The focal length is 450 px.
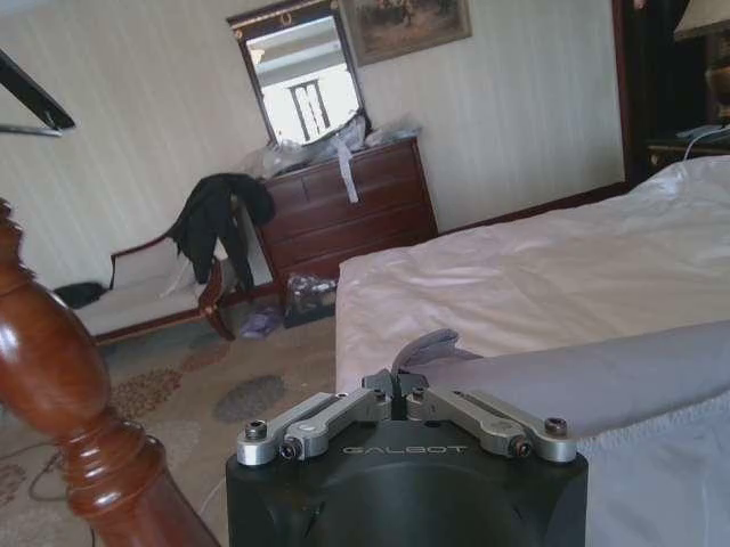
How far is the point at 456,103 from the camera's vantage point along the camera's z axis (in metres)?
3.247

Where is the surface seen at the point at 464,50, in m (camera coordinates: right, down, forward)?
(0.688, -1.610, 3.137)

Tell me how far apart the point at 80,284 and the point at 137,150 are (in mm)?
1111

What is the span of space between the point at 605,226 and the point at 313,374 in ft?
4.806

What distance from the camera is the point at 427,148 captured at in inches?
131.27

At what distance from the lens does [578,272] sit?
1.026 meters

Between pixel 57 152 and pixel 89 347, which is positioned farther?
pixel 57 152

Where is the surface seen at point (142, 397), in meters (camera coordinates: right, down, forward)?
(-1.248, 0.654, 2.479)

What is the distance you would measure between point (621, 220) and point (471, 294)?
57.6 centimetres

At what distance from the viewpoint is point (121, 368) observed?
2921 millimetres

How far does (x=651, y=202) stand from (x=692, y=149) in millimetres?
798

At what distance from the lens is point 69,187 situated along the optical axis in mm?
3260

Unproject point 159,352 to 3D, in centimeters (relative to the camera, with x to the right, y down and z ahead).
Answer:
(-140.2, 49.5, 301.9)

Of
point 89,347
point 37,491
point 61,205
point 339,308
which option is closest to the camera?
point 89,347

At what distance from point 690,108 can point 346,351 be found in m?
3.412

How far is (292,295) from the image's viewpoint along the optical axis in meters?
2.979

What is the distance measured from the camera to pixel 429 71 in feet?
10.385

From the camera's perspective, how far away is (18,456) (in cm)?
222.0

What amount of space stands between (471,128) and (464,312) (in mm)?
2660

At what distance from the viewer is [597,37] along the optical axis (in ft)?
10.358

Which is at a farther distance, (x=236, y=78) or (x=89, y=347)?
(x=236, y=78)

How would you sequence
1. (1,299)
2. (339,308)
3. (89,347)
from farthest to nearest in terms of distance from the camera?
(339,308)
(89,347)
(1,299)
